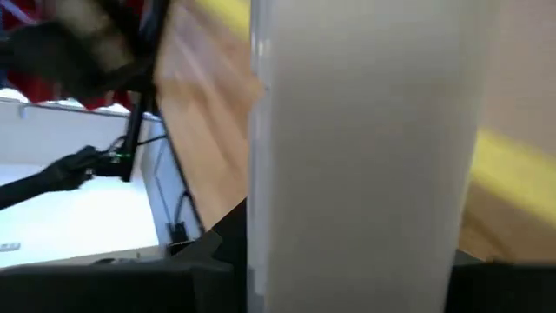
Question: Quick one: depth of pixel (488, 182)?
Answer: Around 124 mm.

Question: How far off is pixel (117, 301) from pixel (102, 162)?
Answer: Around 726 mm.

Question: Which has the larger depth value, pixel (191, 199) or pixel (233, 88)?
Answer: Pixel (191, 199).

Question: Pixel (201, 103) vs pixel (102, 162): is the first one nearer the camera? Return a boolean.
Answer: True

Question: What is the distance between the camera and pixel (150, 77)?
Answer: Around 593 mm.

